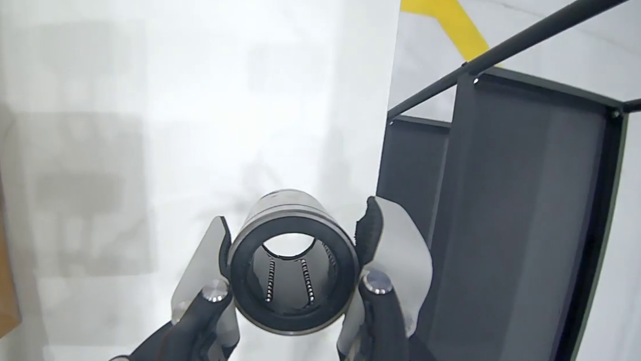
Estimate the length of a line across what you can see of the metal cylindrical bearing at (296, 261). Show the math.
Actual size ≈ 5.0 cm
Opposite edges: (260, 327), (325, 211)
Apparent size = √((325 - 260)² + (327 - 211)²) = 133 px
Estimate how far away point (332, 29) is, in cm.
24.4
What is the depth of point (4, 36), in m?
0.227
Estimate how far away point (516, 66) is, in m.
0.894
